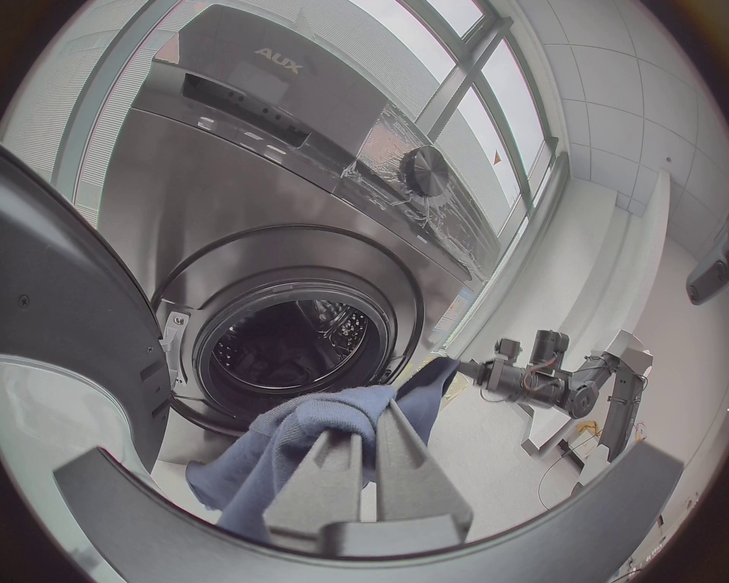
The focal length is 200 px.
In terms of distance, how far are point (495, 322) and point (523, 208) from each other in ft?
4.270

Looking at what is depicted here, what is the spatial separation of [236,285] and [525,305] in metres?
2.501

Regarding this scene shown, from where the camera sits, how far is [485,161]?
3.915 feet

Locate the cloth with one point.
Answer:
(317, 425)

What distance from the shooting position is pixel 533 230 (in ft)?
5.496

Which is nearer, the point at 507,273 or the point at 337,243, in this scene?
the point at 337,243

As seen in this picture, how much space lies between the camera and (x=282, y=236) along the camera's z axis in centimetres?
18.7

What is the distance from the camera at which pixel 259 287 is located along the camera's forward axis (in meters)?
0.205

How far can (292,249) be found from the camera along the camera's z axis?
0.200 metres

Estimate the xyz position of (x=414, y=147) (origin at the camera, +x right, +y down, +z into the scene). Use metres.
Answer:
(0.057, -0.161, 0.187)

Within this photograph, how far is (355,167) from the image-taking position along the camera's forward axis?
0.567 ft

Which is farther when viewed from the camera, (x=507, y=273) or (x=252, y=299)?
(x=507, y=273)

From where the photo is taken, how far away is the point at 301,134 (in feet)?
0.459

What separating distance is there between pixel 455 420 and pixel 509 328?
133.7 centimetres

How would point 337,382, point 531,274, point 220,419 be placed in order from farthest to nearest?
point 531,274 > point 337,382 > point 220,419

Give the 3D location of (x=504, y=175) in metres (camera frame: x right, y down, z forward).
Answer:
(1.261, -1.032, 1.375)

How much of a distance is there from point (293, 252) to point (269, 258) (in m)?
0.026

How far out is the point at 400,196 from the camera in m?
0.209
